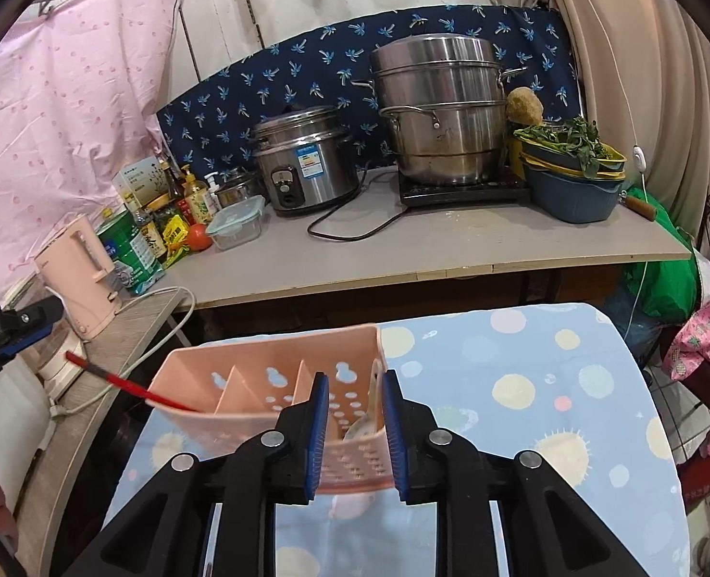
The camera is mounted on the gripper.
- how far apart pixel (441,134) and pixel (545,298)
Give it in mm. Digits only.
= 418
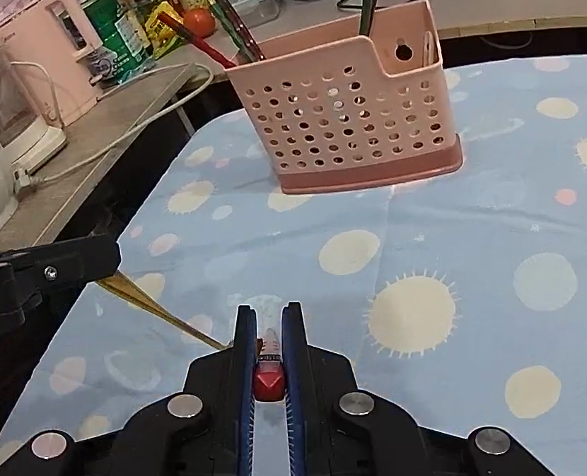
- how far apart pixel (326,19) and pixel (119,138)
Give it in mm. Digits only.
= 435
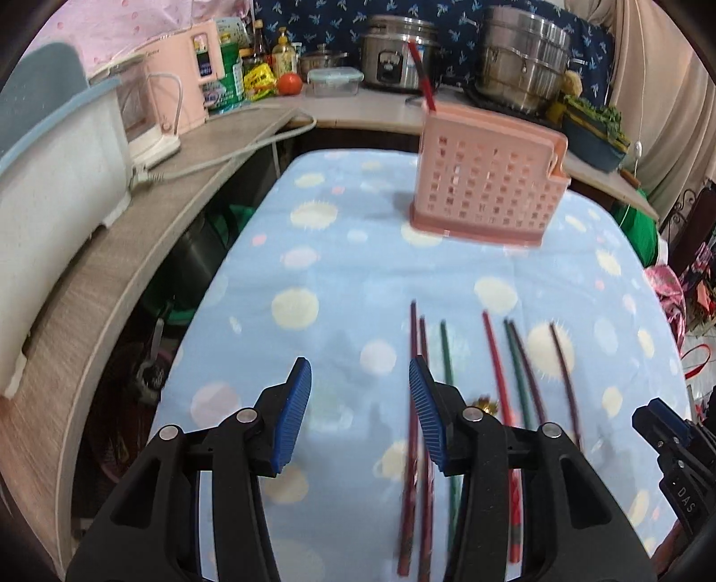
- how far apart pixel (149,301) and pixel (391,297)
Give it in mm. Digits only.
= 479
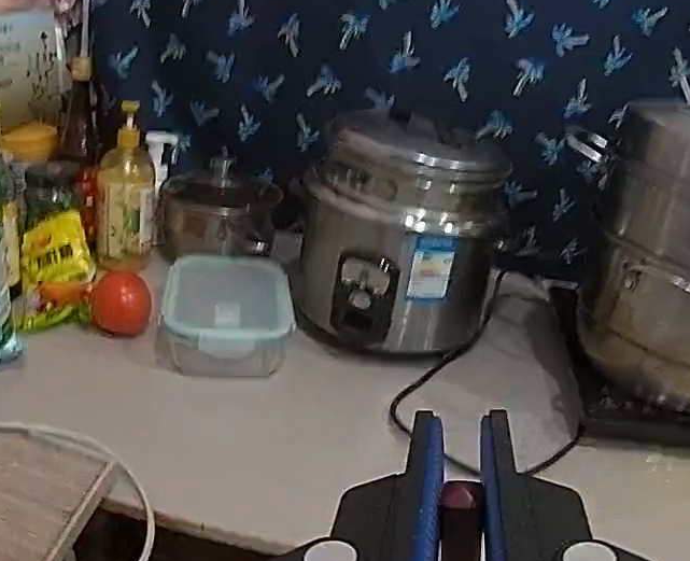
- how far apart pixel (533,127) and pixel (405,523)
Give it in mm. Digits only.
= 924
